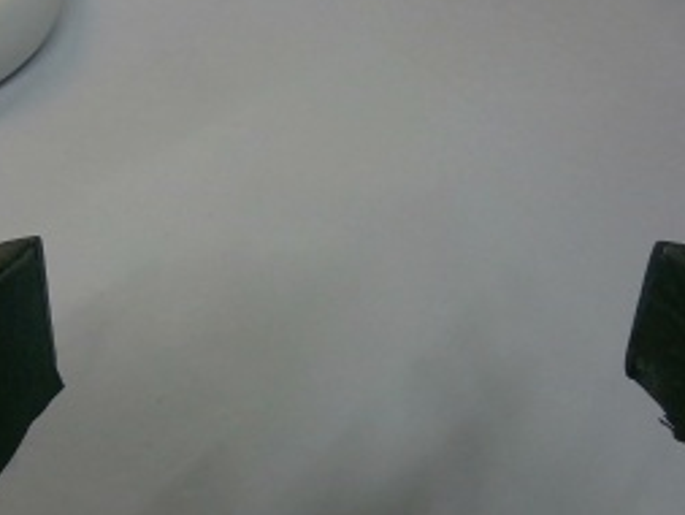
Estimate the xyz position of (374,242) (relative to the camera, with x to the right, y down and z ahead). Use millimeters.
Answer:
(9, -4, 172)

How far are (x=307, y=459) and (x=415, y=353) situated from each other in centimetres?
4.0

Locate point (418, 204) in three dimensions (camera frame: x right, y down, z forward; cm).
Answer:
(2.3, -1.6, 18.3)

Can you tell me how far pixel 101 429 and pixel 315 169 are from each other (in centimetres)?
9.8

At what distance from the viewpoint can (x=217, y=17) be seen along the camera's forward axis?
22.1 cm

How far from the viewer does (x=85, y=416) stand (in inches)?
5.10

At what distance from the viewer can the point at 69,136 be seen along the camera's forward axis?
0.175 metres

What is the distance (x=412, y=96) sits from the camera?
0.699ft

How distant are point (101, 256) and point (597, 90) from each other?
7.51 inches

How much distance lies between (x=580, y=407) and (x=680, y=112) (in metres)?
0.138

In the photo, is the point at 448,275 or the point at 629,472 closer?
the point at 629,472

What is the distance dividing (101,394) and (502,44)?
199 mm

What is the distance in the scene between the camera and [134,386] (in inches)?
5.34

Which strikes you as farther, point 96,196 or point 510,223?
point 510,223

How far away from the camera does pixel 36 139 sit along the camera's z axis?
0.172 metres

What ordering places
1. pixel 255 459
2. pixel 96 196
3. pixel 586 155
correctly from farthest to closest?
pixel 586 155 → pixel 96 196 → pixel 255 459

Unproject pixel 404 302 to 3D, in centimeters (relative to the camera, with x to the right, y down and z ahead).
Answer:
(1.6, 1.2, 16.3)

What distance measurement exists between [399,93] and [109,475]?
15.5cm

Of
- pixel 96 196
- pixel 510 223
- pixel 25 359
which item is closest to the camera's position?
pixel 25 359

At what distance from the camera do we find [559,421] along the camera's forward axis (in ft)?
0.496

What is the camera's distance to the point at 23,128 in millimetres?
174

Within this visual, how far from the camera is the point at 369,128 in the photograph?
0.654 ft

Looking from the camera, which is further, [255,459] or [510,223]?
[510,223]
